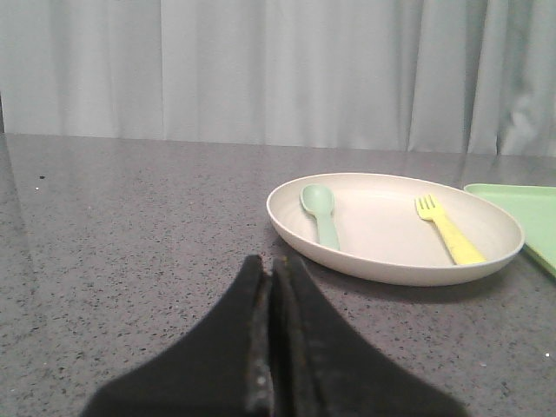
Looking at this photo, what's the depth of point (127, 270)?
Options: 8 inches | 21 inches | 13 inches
13 inches
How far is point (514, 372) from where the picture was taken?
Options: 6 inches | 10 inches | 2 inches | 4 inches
10 inches
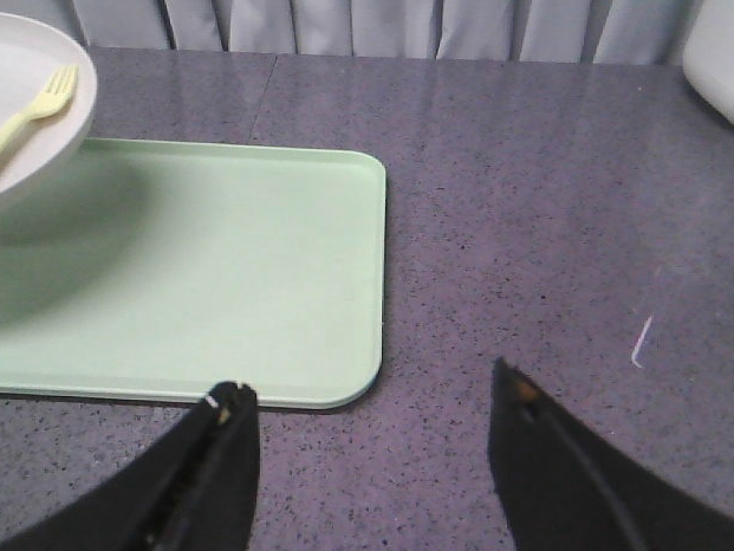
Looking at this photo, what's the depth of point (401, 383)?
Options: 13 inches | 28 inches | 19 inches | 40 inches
13 inches
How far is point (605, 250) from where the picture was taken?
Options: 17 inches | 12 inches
17 inches
